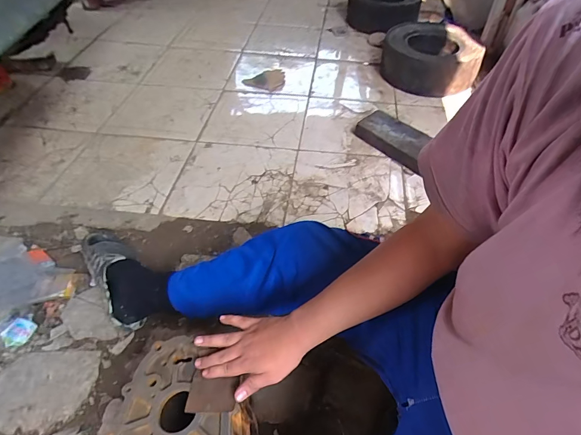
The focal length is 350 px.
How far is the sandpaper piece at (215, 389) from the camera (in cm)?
54.8
